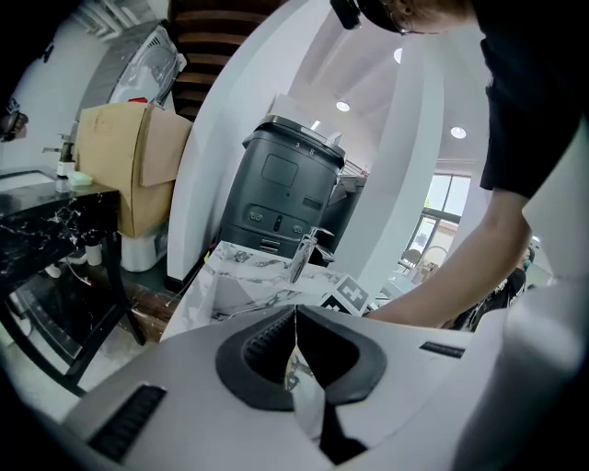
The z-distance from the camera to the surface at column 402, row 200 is 46 cm.
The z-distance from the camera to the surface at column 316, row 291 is 40 cm.
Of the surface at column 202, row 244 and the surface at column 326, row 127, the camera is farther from the surface at column 326, row 127.
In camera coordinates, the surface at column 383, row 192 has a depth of 53 cm.
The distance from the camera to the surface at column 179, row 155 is 43 cm.
